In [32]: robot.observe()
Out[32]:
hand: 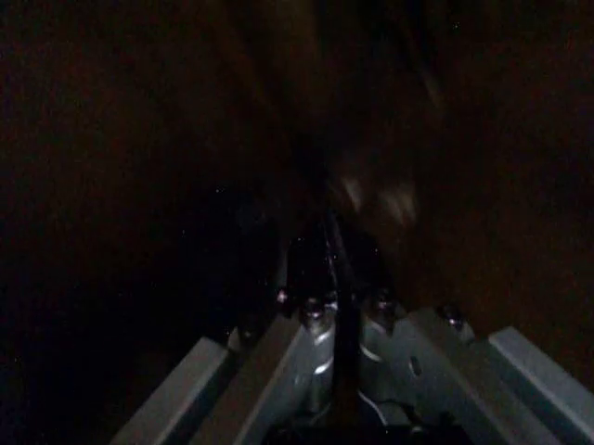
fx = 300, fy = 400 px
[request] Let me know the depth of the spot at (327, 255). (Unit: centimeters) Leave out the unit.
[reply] 11.0
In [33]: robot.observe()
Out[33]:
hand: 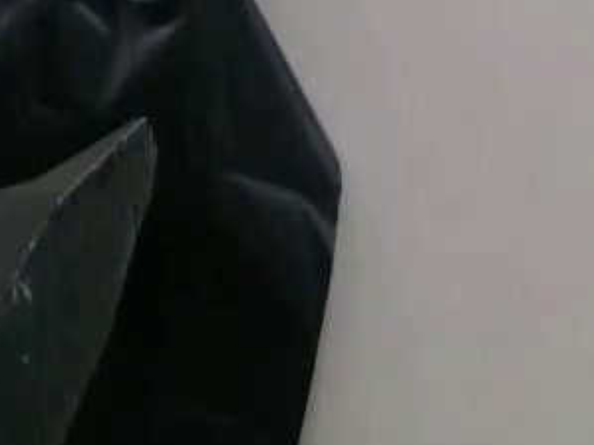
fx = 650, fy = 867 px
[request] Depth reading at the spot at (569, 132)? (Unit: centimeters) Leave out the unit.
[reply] 40.1
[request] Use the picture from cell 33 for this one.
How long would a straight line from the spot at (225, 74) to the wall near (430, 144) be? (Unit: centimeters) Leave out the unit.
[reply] 13.5
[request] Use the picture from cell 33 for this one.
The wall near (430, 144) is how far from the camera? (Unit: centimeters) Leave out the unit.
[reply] 41.3
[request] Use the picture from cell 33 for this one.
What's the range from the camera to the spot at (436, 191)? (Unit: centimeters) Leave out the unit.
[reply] 41.7
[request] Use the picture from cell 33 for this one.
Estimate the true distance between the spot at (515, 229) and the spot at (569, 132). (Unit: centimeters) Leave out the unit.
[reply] 5.9
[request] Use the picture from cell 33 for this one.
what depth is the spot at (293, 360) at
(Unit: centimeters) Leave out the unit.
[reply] 42.4
